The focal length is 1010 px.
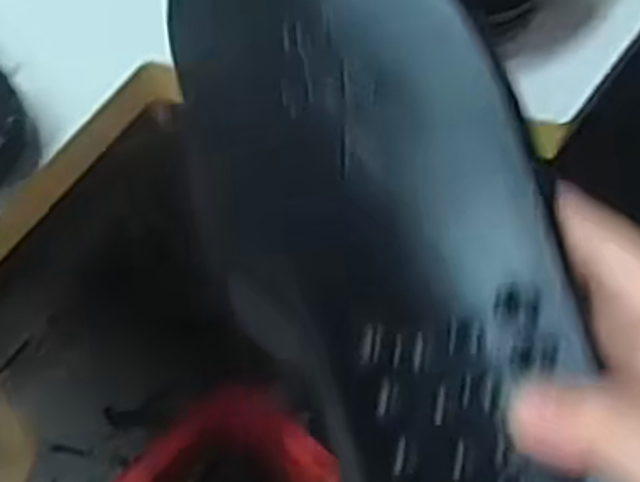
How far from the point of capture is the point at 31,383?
1223 millimetres

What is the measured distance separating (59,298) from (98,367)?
103 millimetres

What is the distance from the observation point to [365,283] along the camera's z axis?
0.32 meters

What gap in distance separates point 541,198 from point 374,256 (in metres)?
0.05

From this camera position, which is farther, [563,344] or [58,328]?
[58,328]

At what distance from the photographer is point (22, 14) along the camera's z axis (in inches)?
26.60

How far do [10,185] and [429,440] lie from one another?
0.31 m

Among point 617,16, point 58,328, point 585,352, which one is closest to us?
point 585,352

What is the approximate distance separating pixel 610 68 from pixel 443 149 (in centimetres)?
25.7

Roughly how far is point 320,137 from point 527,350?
0.320 ft

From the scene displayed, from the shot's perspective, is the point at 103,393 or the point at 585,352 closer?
the point at 585,352

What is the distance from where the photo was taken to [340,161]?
13.40 inches

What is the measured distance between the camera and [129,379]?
4.207 feet

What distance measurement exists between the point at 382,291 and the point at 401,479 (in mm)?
58

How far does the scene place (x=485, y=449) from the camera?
0.989 feet

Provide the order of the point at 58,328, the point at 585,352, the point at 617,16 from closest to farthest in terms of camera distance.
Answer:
the point at 585,352 → the point at 617,16 → the point at 58,328

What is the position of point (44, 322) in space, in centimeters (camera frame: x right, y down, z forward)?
(-34.4, 10.1, 123.1)

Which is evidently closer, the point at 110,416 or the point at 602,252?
the point at 602,252

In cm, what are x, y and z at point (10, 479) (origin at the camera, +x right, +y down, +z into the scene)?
(-6.3, 4.9, 20.0)

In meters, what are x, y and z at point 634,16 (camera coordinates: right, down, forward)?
(0.169, -0.122, 0.575)

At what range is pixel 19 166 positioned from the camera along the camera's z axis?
0.52 m

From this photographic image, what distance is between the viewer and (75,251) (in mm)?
1240

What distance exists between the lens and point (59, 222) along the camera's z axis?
122.3cm
